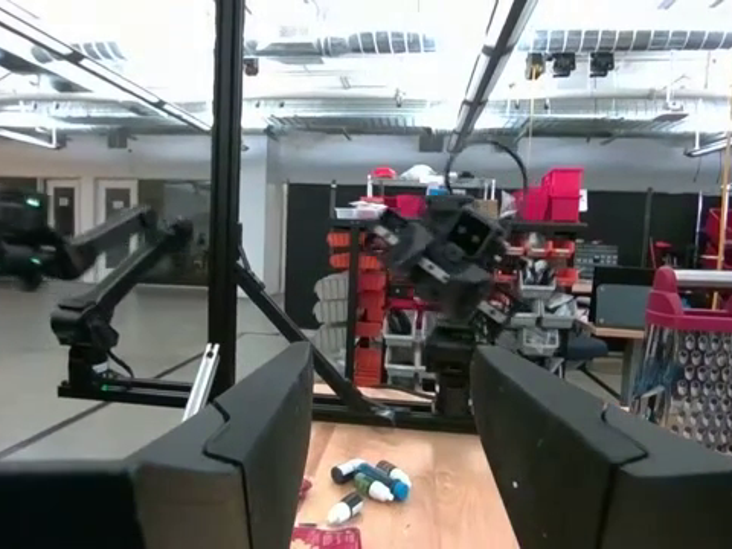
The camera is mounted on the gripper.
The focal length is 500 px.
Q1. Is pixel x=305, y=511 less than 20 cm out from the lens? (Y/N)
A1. N

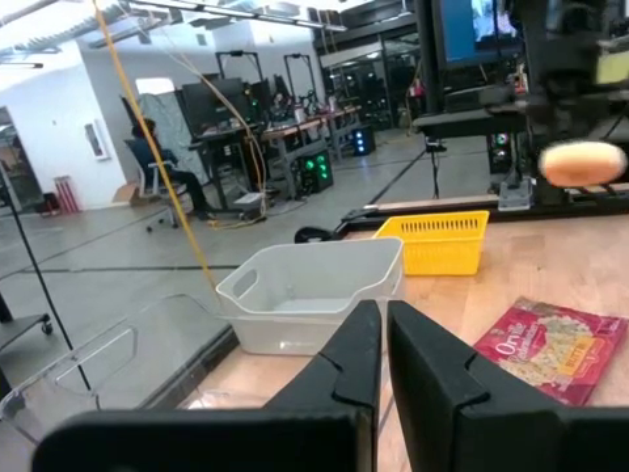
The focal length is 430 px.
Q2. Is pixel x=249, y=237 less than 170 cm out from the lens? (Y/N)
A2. N

